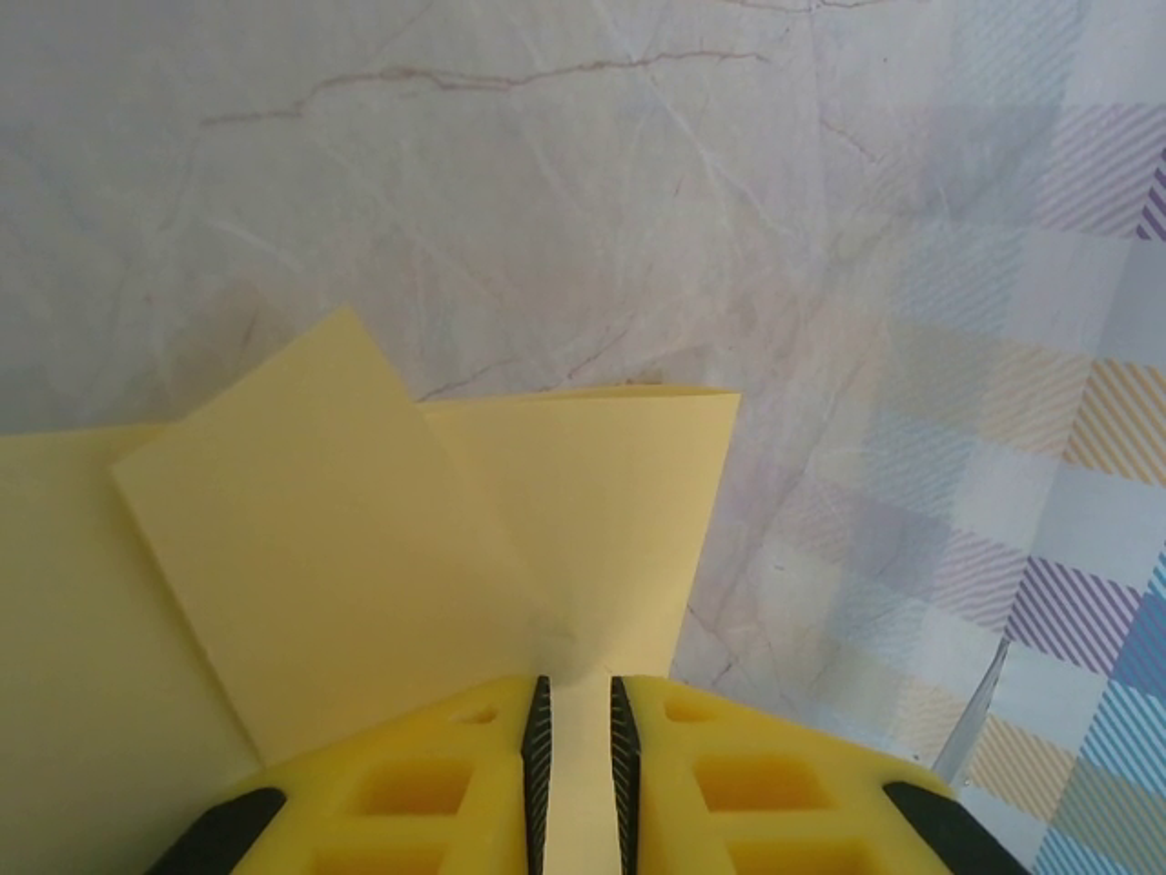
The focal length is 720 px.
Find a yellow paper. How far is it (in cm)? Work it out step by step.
Position in the image: (350, 591)
Edge pixels: (194, 627), (460, 479)
Apparent size = √((460 - 194)² + (627 - 479)²) = 304 px
Physical size ≈ 2.6 cm
Depth = focal length × physical size / apparent size = 720 × 2.6 / 304 = 6.2 cm
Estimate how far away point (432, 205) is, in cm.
6.2
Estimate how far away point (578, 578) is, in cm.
9.1
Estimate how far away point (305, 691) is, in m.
0.066
